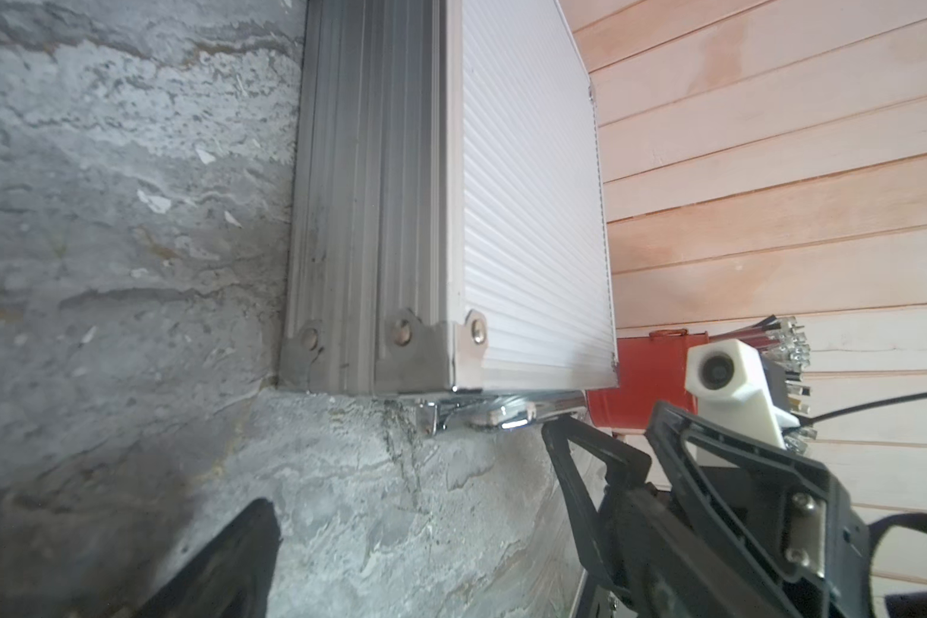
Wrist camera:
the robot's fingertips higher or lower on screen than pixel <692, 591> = higher
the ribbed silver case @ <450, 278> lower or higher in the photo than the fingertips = higher
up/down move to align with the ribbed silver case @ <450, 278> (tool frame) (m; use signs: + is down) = -0.05
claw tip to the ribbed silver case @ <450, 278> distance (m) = 0.05
